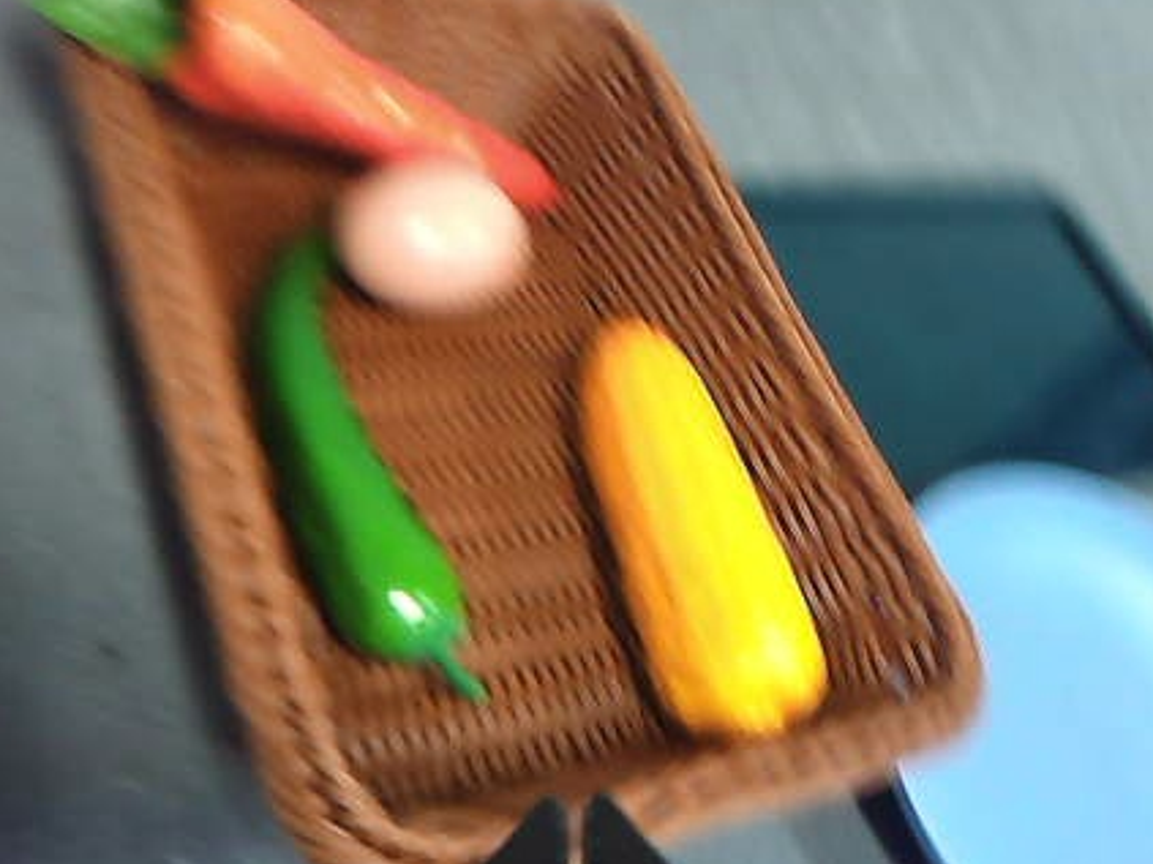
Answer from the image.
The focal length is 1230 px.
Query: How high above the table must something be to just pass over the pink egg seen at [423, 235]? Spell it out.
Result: five centimetres
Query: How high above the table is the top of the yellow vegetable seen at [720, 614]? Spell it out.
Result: five centimetres
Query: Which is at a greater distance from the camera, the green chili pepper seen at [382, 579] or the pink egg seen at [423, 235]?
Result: the pink egg
